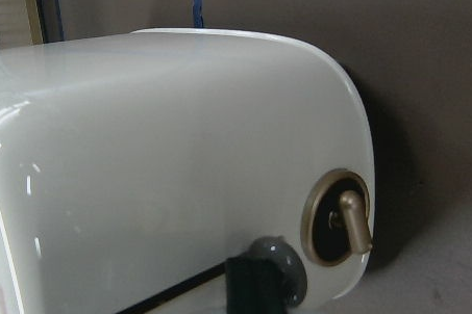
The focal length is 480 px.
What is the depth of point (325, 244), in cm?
19.0
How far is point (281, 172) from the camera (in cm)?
17.9
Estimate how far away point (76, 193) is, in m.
0.140
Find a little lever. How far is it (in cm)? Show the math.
Location: (276, 264)
Edge pixels: (258, 238), (305, 294)
Size in pixels = √((305 − 258)² + (294 − 238)²) = 73 px
Actual size ≈ 2.4 cm
Distance from the camera = focal length × actual size ÷ size in pixels = 480 × 2.4 ÷ 73 = 15.8 cm
